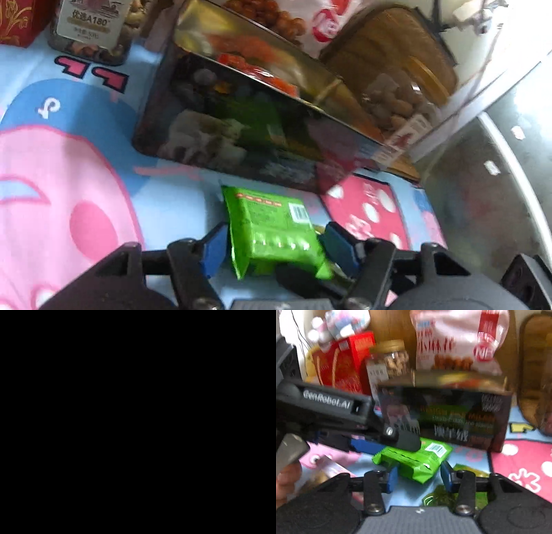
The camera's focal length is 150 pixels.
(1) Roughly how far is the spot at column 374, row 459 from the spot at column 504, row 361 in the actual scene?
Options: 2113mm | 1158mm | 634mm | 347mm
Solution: 347mm
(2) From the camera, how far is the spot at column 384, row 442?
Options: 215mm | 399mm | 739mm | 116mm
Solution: 116mm
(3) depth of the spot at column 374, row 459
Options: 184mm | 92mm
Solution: 184mm
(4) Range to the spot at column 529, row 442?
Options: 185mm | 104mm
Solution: 185mm
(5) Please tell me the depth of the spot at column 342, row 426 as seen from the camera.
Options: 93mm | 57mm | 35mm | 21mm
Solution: 93mm
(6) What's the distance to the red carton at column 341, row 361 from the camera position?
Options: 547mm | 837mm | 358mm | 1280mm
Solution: 358mm
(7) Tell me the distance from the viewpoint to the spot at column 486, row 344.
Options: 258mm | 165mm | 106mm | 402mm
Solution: 258mm
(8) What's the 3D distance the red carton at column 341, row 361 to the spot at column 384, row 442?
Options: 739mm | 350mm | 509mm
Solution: 350mm
